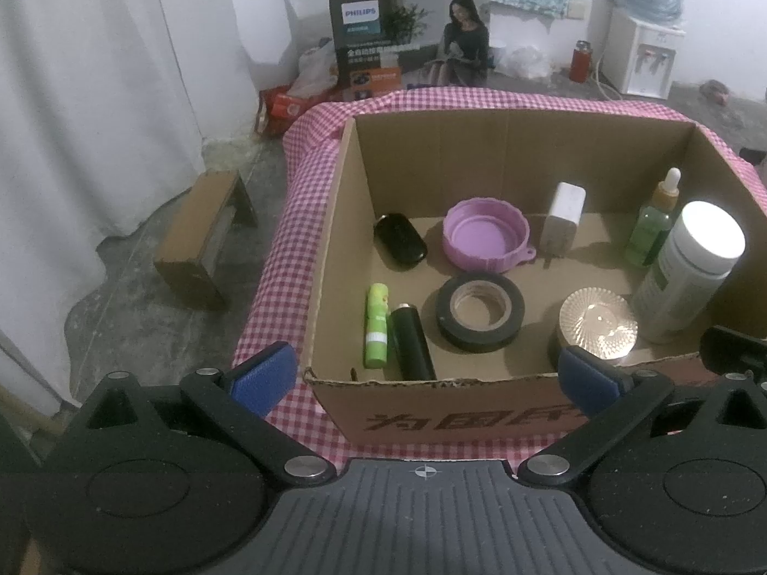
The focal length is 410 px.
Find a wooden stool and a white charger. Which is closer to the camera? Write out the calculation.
Wooden stool: at (202, 242), depth: about 73.5 cm
White charger: at (563, 217), depth: about 30.5 cm
Comparison: 30.5 < 73.5
Closer: white charger
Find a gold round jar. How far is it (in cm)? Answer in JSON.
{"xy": [596, 326], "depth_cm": 23.9}
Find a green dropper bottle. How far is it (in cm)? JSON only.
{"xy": [653, 223], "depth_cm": 28.9}
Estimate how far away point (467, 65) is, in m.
1.06
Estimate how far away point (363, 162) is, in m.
0.33
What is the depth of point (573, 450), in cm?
6.4
